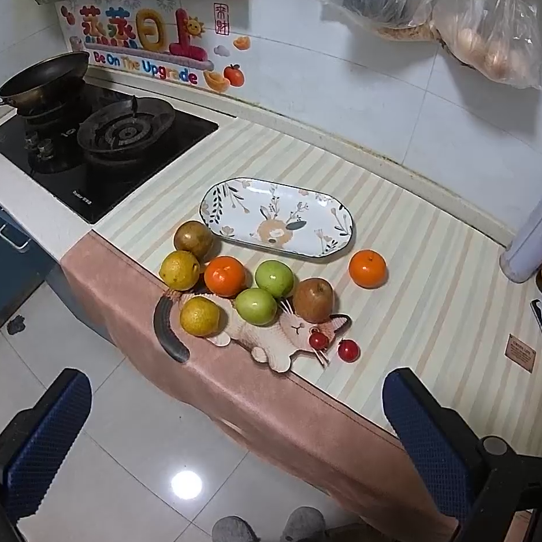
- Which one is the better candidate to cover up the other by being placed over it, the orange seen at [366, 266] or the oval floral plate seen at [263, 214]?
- the oval floral plate
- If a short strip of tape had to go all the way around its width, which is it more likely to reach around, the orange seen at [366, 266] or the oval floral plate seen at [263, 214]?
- the orange
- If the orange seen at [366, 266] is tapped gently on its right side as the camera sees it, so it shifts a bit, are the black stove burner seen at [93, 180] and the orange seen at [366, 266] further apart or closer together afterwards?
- closer together
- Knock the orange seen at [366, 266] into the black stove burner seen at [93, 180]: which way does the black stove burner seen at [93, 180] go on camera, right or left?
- left
